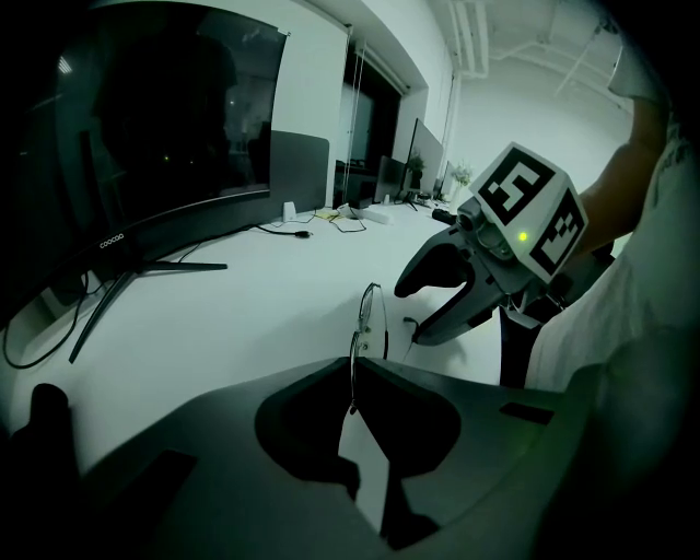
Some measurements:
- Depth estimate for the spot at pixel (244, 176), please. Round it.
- 26 cm.
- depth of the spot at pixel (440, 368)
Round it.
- I'd estimate 17 cm.
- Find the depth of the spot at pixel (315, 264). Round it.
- 31 cm from the camera.
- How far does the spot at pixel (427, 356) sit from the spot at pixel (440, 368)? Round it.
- 2 cm
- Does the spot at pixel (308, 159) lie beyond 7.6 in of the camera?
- yes
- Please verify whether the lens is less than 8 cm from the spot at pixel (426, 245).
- no
